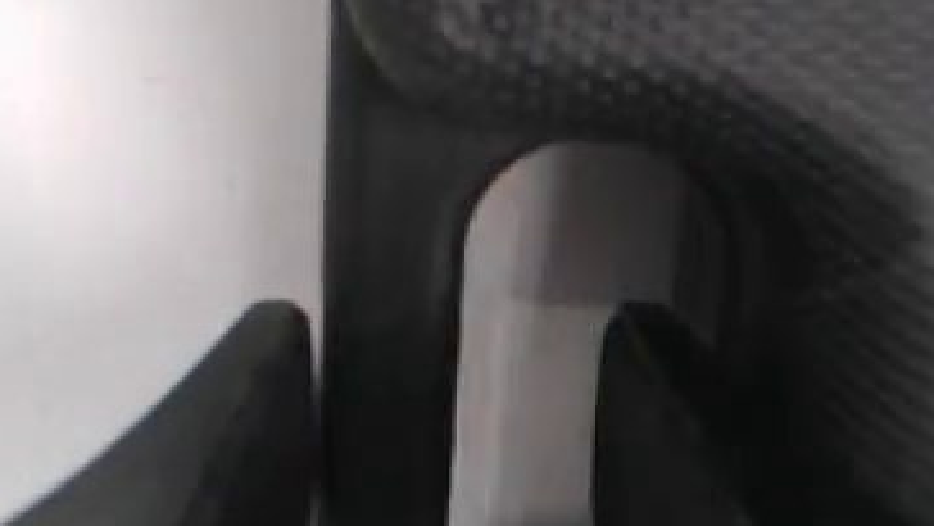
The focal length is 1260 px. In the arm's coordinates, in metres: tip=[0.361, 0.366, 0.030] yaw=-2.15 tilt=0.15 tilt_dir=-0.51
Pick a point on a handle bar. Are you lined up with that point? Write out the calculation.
Handle bar: pixel (386, 416)
Spot straight below the gripper: (458, 463)
Offset right in the picture ≈ -0.007 m
Offset up in the picture ≈ 0.007 m
Picture right, in the arm's axes = (cos(yaw), sin(yaw)) = (cos(-2.15), sin(-2.15)) = (-0.547, -0.837)
Picture up, in the arm's axes = (-sin(yaw), cos(yaw)) = (0.837, -0.547)
Move = offset right · picture right + offset up · picture up = -0.007 · (-0.547, -0.837) + 0.007 · (0.837, -0.547) = (0.010, 0.002) m
Target = tip + move = (0.361, 0.366) + (0.010, 0.002) = (0.371, 0.368) m
Distance to move = √(0.010² + 0.002²) = 0.010 m
Lined up (within 0.02 m)? 0.010 < 0.02, so yes
